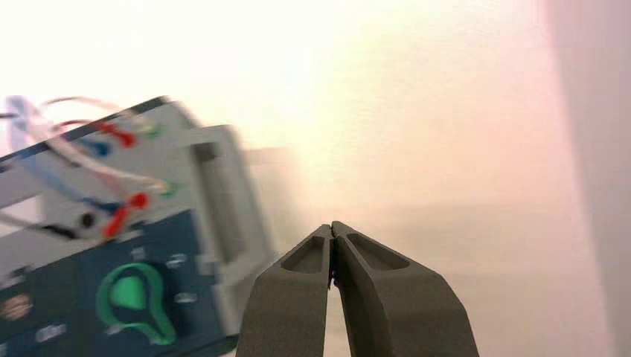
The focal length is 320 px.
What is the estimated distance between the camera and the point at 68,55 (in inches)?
15.89

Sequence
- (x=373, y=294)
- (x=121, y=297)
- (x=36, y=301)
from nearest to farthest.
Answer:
(x=373, y=294), (x=121, y=297), (x=36, y=301)

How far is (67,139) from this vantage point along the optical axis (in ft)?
0.904

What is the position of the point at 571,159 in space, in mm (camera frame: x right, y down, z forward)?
(265, -21, 319)

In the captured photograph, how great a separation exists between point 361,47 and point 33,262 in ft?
1.239

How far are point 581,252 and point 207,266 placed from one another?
0.339 metres

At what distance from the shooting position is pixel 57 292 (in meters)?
0.241

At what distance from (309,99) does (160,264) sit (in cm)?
22.9

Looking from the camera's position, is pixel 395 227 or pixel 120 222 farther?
pixel 395 227

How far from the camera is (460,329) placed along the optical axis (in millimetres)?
70

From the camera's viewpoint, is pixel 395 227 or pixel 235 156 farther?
pixel 395 227

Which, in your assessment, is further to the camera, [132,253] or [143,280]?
[132,253]

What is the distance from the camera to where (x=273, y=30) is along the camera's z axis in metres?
0.389

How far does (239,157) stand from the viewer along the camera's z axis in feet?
0.845

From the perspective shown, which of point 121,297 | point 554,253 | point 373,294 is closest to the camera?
point 373,294

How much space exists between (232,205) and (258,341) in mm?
207

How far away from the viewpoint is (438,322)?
7.0cm

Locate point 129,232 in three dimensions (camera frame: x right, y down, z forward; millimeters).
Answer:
(-143, 41, 248)

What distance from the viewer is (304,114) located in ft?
1.173

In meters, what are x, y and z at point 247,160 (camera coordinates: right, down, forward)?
(-0.069, -0.022, 0.348)

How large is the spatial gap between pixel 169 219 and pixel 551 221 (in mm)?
351

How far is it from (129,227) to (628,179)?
462 mm

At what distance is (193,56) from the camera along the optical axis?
0.389 meters
